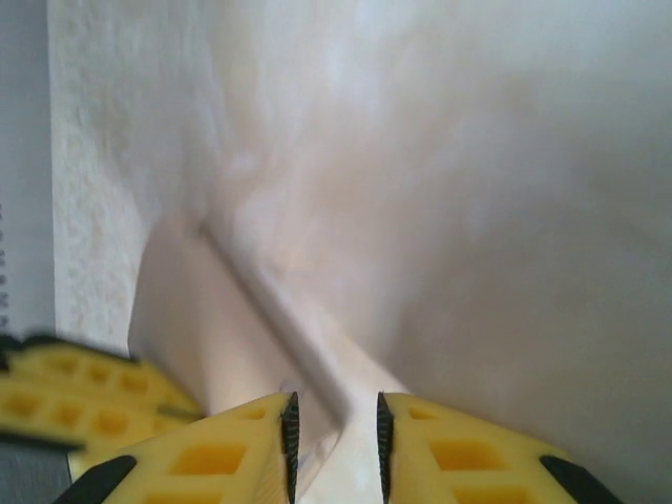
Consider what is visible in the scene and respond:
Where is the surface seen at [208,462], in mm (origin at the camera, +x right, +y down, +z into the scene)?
(-22, 36, 72)

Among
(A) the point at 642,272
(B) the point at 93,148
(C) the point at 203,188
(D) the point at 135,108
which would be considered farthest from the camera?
(B) the point at 93,148

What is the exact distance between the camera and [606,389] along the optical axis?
67mm

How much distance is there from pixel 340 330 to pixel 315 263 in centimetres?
2.0

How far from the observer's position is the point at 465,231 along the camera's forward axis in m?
0.08

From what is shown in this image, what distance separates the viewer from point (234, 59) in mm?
140

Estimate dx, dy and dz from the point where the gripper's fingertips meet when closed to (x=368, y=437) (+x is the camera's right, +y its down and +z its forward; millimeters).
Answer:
(8, 13, 16)

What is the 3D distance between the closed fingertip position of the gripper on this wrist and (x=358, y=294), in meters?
0.03

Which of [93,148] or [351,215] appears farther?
[93,148]

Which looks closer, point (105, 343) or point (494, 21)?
point (494, 21)

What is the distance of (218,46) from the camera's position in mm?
147

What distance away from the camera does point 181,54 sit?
0.554ft

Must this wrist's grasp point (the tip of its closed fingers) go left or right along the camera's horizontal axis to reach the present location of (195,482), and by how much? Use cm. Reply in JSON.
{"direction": "left", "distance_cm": 2.1}

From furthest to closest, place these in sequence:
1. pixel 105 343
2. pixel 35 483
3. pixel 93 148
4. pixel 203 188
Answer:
pixel 105 343, pixel 93 148, pixel 203 188, pixel 35 483

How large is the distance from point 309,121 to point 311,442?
0.09m

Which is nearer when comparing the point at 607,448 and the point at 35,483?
the point at 607,448

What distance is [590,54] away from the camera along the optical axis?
6.4 cm

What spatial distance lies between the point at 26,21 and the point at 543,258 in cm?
55.0

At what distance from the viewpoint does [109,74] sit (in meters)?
0.24

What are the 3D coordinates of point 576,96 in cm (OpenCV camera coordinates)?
(3.9, -2.6, 6.6)

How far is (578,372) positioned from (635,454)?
1.4 centimetres

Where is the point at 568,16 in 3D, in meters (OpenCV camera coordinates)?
(0.037, -0.039, 0.066)

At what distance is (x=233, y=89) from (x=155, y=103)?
0.240 ft

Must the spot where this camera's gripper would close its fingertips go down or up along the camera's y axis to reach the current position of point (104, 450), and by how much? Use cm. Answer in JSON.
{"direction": "down", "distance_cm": 1.8}

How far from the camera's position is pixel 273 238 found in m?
0.13

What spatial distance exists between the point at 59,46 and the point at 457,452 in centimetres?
40.6

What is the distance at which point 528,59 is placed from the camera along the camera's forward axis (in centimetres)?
7.1
